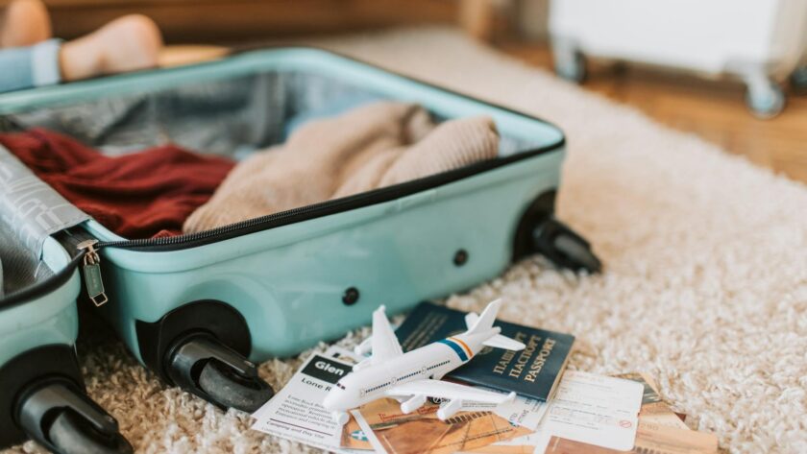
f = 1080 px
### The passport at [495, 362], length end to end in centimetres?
11.7 cm

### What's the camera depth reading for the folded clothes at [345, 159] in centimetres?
91.8 cm

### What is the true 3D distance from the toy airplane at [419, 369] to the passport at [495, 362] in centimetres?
6.7 cm

